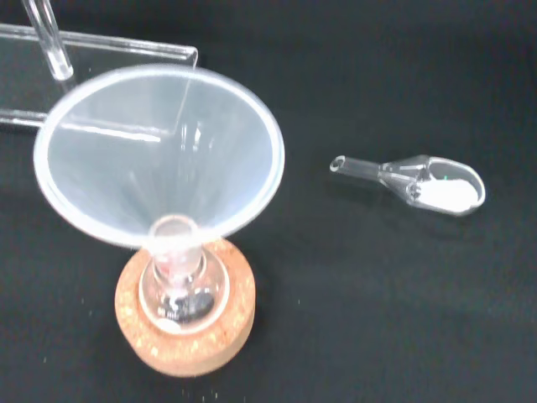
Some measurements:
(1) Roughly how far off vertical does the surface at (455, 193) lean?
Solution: About 66 degrees.
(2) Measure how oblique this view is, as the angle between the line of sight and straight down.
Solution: About 33 degrees.
